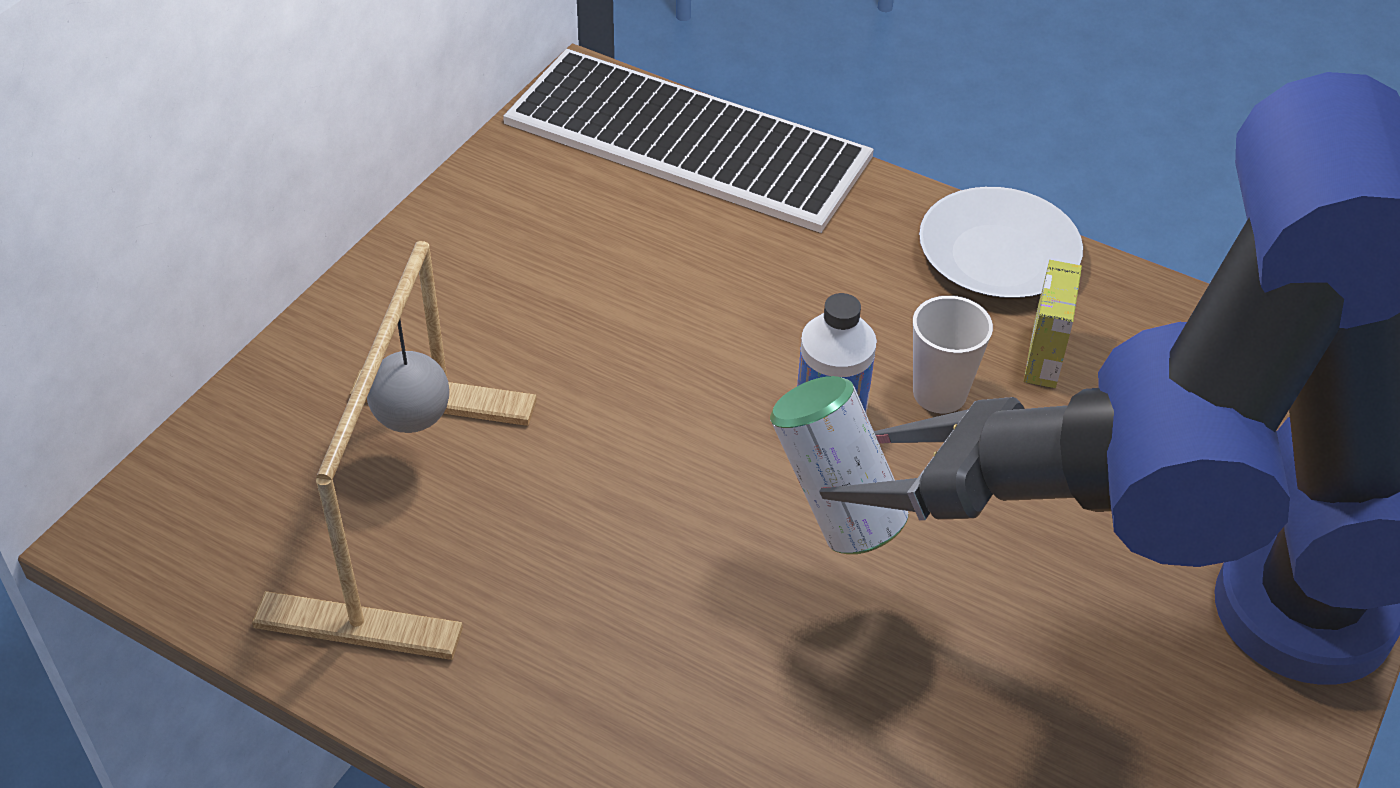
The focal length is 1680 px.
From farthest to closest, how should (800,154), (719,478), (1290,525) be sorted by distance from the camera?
(800,154) > (719,478) > (1290,525)

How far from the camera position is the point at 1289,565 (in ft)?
4.17

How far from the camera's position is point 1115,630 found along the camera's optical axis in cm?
132.8

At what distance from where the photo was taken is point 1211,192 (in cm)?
281.3

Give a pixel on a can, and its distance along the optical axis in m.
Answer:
[836,458], 1.217 m

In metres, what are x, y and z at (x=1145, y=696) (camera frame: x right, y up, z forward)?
(0.341, -0.232, 1.287)

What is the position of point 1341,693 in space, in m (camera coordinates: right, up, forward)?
(0.493, -0.230, 1.292)

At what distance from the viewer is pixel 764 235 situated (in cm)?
163.1

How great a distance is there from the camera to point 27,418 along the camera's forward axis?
130.1 centimetres

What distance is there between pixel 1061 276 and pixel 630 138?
474 mm

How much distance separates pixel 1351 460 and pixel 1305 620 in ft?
0.63

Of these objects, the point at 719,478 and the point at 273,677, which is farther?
the point at 719,478

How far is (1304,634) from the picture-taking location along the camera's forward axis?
1286mm

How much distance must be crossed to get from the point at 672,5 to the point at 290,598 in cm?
204.7

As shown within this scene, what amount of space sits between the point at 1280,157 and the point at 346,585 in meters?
0.72

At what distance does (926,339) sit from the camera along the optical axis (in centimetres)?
141.6

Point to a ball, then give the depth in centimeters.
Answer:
(409, 392), 133.2 centimeters

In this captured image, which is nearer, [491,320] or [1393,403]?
[1393,403]

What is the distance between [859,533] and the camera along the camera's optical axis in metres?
1.24
